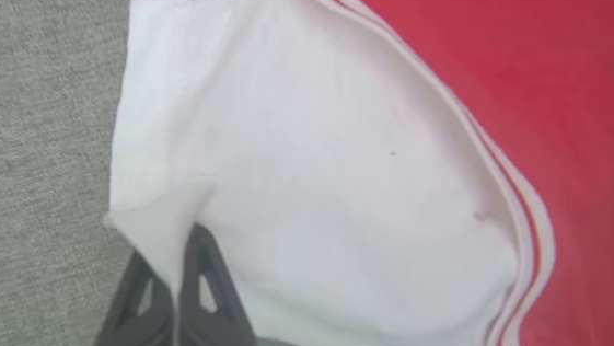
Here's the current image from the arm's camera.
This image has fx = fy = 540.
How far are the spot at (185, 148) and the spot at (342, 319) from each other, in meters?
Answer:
0.064 m
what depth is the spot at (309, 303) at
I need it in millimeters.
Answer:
147 mm
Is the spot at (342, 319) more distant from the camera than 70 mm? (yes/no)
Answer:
Yes
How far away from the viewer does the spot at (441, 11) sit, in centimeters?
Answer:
17.7 cm
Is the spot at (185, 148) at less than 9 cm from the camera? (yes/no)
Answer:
No
